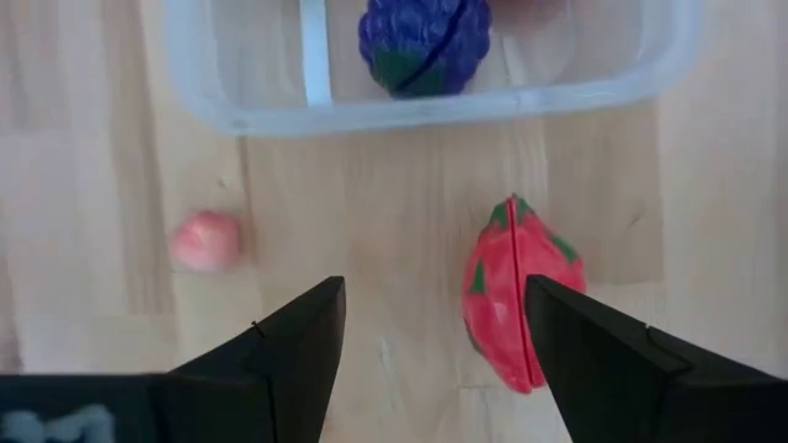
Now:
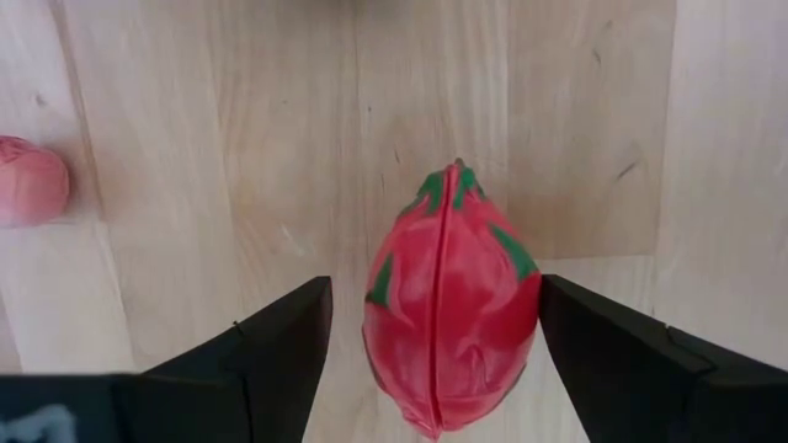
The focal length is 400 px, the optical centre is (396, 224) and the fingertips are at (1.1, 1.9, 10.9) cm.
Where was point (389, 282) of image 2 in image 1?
[484, 277]
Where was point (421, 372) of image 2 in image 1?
[514, 341]
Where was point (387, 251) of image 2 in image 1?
[477, 257]
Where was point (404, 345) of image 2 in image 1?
[498, 322]
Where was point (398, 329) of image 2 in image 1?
[493, 310]
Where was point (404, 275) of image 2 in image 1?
[493, 271]
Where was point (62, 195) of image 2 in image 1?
[235, 249]
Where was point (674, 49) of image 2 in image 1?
[658, 138]
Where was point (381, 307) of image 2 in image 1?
[479, 295]
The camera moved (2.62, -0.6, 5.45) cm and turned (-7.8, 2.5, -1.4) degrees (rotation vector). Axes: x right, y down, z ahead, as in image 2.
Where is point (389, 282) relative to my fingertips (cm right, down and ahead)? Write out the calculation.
Match in image 1: (484, 277)
Lens distortion: small
Without the rotation = (484, 277) rotated by (7.8, -2.5, 1.4) degrees = (465, 224)
Shift in x = 465 - 389 = 76 px
Pixels from centre = 465 - 396 = 69 px
Depth = (focal length * move right - pixels from centre * move ahead) / shift = (400 * 2.62 - 69 * 5.45) / 76 = (1048 - 376.05) / 76 = 671.95 / 76 = 8.8 cm
Right of the camera = (x - centre x) * depth / focal length = (389 - 396) * 8.8 / 400 = -0.2 cm
Down from the camera = (y - centre y) * depth / focal length = (282 - 224) * 8.8 / 400 = 1.3 cm
From the fingertips = (right, down, depth) - fingertips = (-0.2, 1.3, 8.8) - (1.1, 1.9, 10.9) = (-1.3, -0.6, -2.1) cm
If I closed now, would that point be between the fingertips? maybe
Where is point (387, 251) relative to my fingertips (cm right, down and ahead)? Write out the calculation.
Match in image 1: (477, 257)
Lens distortion: small
Without the rotation = (477, 257) rotated by (7.8, -2.5, 1.4) degrees = (459, 204)
Shift in x = 459 - 387 = 72 px
Pixels from centre = 459 - 396 = 63 px
Depth = (focal length * move right - pixels from centre * move ahead) / shift = (400 * 2.62 - 63 * 5.45) / 72 = (1048 - 343.35) / 72 = 704.65 / 72 = 9.8 cm
Right of the camera = (x - centre x) * depth / focal length = (387 - 396) * 9.8 / 400 = -0.2 cm
Down from the camera = (y - centre y) * depth / focal length = (251 - 224) * 9.8 / 400 = 0.7 cm
From the fingertips = (right, down, depth) - fingertips = (-0.2, 0.7, 9.8) - (1.1, 1.9, 10.9) = (-1.3, -1.2, -1.1) cm
If I closed now, would that point be between the fingertips? maybe
